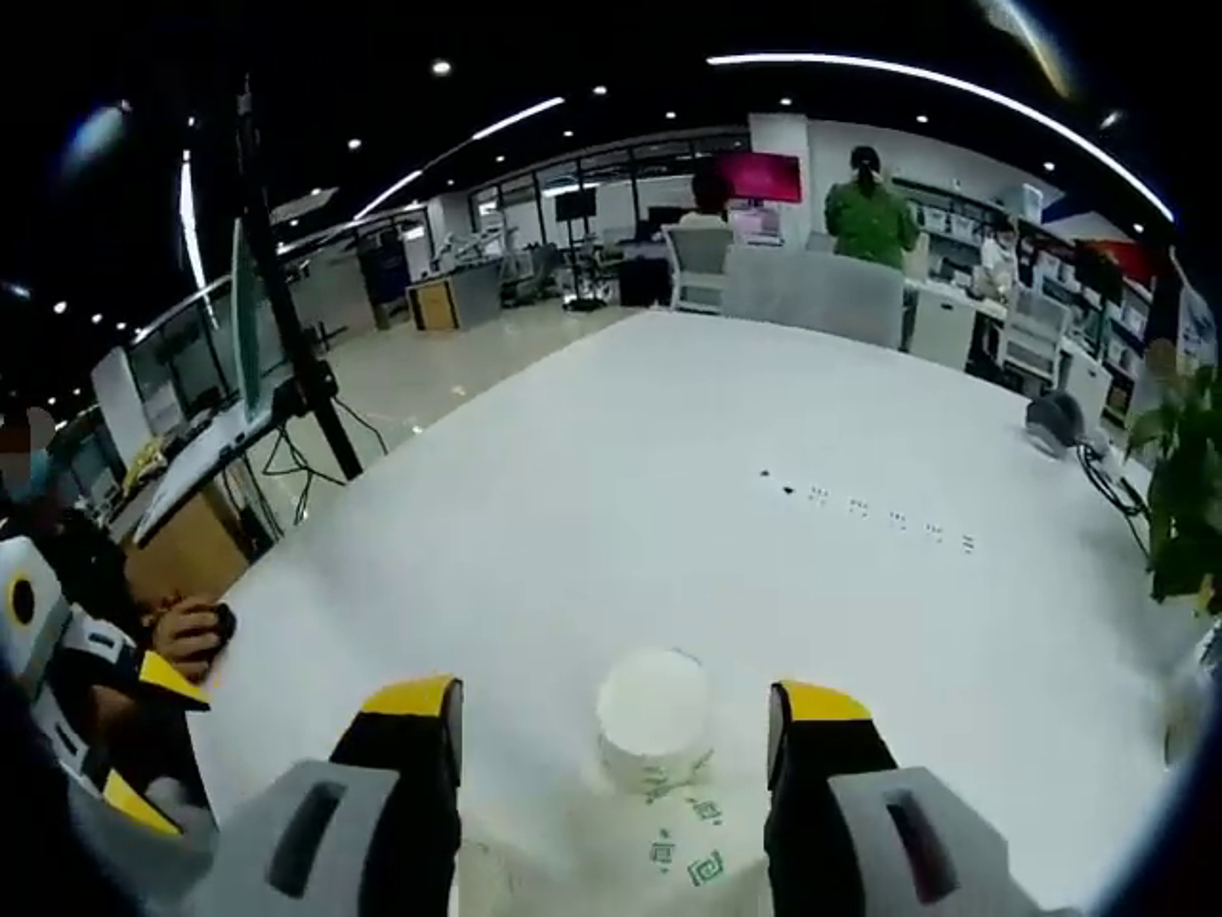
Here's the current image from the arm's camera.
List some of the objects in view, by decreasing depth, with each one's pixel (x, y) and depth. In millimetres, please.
pink monitor screen: [762, 176], 1915 mm
white office chair: [697, 255], 1785 mm
white office chair: [810, 291], 756 mm

